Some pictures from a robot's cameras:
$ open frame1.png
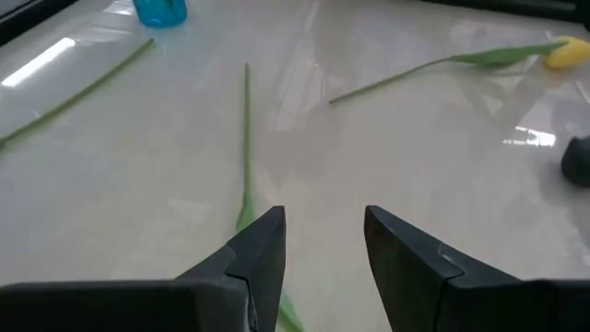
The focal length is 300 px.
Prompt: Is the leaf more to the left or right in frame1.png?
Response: Right

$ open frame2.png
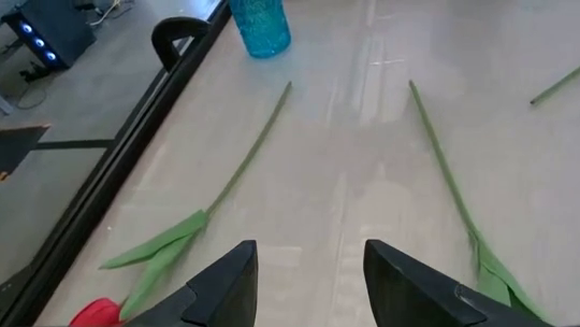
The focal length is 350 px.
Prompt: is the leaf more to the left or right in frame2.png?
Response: Left

